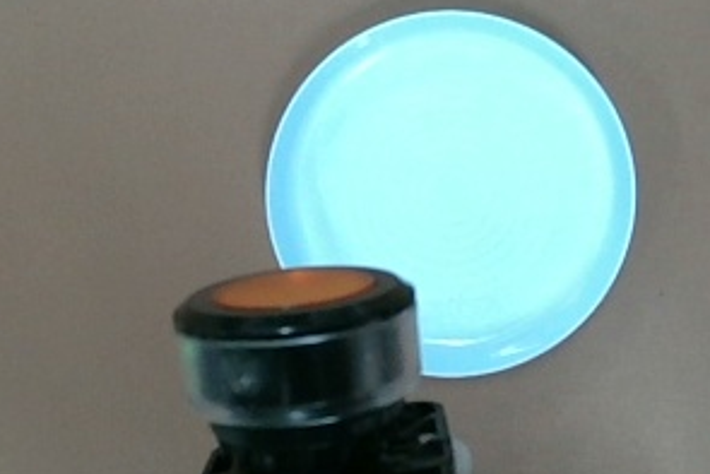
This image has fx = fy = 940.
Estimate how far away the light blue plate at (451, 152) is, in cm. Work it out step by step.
Physical size: about 18.5 cm
Opposite edges: (314, 73), (605, 295)
Size in pixels = sqrt((605 - 314)^2 + (295 - 73)^2) = 366 px
Depth = focal length * physical size / size in pixels = 940 * 18.5 / 366 = 47.5 cm
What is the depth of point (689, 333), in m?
0.495
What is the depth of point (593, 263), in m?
0.481
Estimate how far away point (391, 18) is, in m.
0.474
